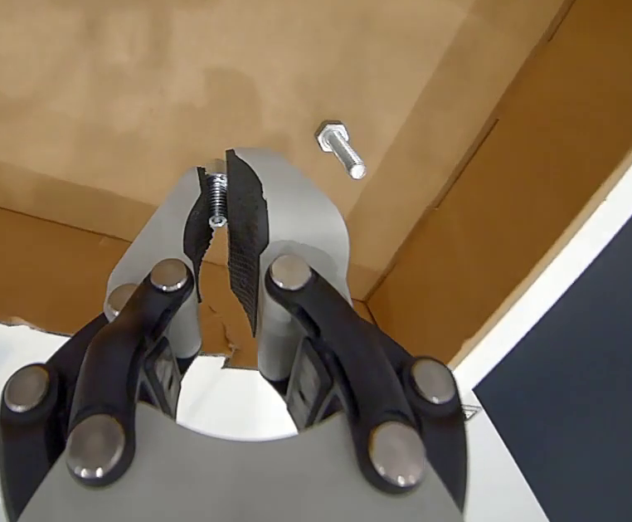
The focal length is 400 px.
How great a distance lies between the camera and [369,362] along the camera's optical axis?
78 millimetres

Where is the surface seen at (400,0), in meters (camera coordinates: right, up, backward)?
(0.035, 0.107, -0.153)

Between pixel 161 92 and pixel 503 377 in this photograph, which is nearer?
pixel 161 92

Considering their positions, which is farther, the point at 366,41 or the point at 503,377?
the point at 503,377

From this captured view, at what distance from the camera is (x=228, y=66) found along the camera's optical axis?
155 mm

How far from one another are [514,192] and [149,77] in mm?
168

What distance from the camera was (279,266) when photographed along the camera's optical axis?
89mm

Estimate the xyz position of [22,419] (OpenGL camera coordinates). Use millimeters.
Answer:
(-49, -27, -64)

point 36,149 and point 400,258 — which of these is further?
point 400,258

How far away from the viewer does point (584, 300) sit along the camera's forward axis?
2.838 ft

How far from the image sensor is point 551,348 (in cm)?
90.8

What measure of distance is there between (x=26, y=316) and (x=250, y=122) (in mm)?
120

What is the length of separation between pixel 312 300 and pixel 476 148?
0.161 metres

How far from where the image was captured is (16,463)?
0.061 m

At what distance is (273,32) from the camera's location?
0.150 metres

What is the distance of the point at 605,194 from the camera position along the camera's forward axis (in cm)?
15.7

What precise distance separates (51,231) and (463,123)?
0.682 feet
